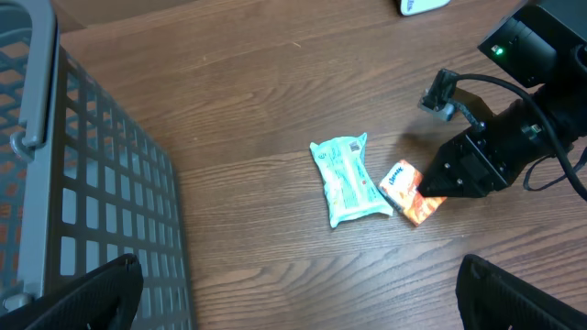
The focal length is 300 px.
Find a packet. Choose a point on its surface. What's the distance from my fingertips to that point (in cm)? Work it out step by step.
Where the fingertips would meet: pixel (291, 271), depth ~ 9.5 cm
Packet: pixel (355, 200), depth ~ 39.1 cm
Forward = object depth - fingertip depth = 39.1 - 9.5 = 29.6 cm
Right of the fingertips ~ 8.0 cm
Down from the fingertips ~ 1.2 cm
Straight-line distance = sqrt(forward**2 + right**2 + down**2) = sqrt(29.6**2 + 8.0**2 + 1.2**2) = 30.7 cm
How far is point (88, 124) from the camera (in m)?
0.27
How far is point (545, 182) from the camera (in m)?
0.39
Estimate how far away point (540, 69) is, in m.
0.24
